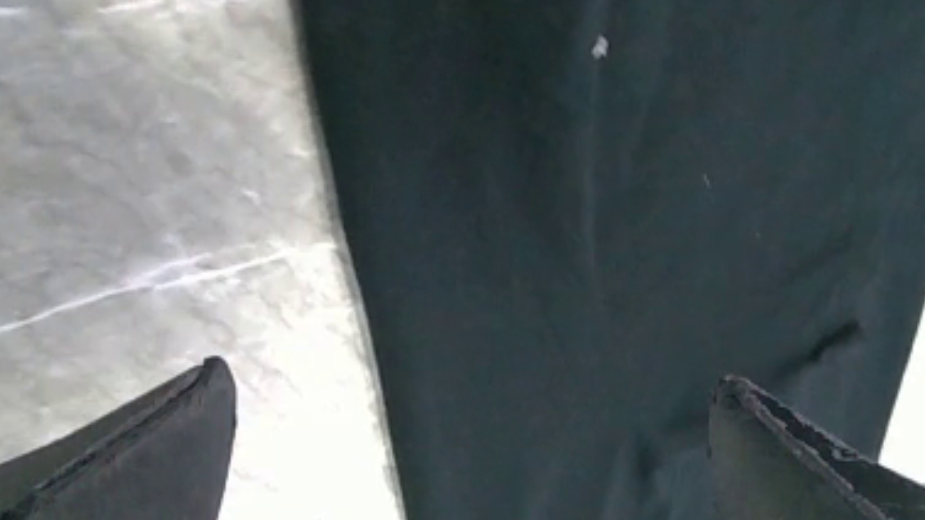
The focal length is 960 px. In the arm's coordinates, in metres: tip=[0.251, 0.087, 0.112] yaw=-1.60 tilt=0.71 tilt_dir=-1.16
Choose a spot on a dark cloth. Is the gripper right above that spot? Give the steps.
Dark cloth: pixel (653, 25)
Spot straight below the gripper: (203, 149)
Offset right in the image ≈ 0.133 m
Offset up in the image ≈ 0.002 m
Image right, in the arm's axes = (cos(yaw), sin(yaw)) = (cos(-1.60), sin(-1.60)) = (-0.029, -1.000)
Image up, in the arm's axes = (-sin(yaw), cos(yaw)) = (1.000, -0.029)
Move = offset right * image right + offset up * image up = 0.133 * (-0.029, -1.000) + 0.002 * (1.000, -0.029) = (-0.002, -0.133) m
Target = tip + move = (0.251, 0.087) + (-0.002, -0.133) = (0.249, -0.046) m
Distance to move = sqrt((-0.002)^2 + (-0.133)^2) = 0.133 m
Lined up (within 0.02 m)? 0.133 >= 0.02, so no
